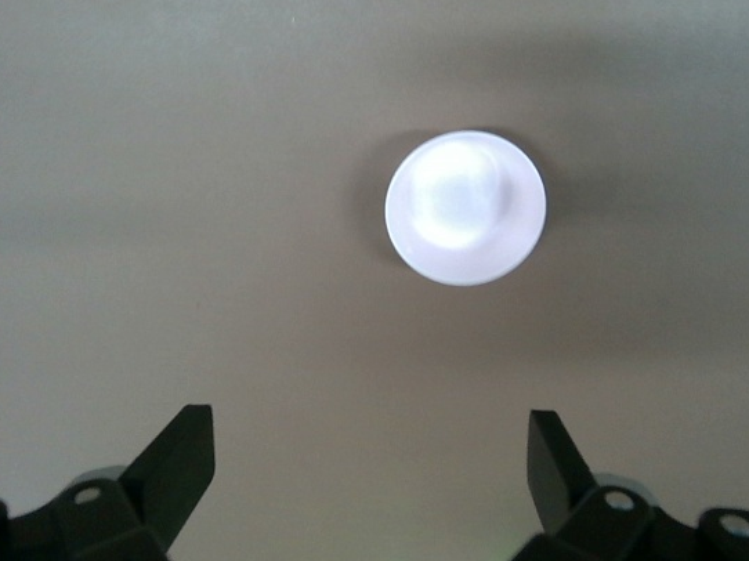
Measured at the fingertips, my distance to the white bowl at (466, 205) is 28.6 cm.
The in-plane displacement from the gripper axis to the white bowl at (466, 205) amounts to 5.9 cm to the right and 6.5 cm up.
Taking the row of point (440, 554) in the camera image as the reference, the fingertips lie above it.
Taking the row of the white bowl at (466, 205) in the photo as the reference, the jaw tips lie below it.
